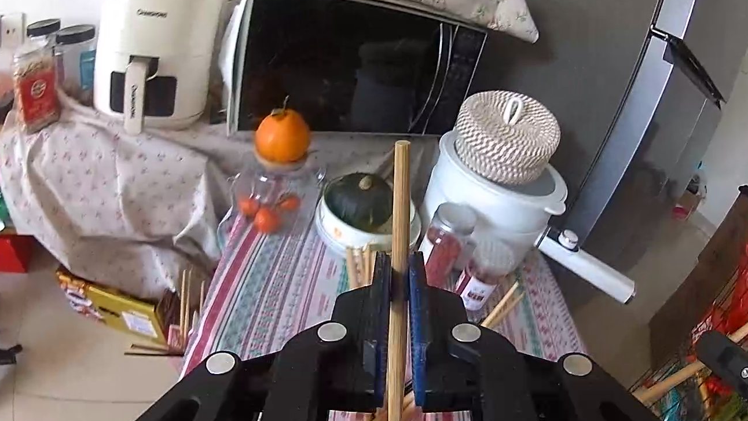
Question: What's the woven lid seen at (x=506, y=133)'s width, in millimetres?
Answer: 146 millimetres

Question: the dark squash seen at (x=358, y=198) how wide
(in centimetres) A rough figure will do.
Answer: 10 centimetres

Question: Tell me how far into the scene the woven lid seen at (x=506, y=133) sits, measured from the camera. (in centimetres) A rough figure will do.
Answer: 49 centimetres

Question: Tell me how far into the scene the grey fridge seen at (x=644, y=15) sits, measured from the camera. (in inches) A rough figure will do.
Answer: 20 inches

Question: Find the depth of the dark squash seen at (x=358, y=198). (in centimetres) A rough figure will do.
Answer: 53 centimetres

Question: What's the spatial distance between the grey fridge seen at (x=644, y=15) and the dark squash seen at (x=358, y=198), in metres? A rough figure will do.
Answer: 0.63 metres

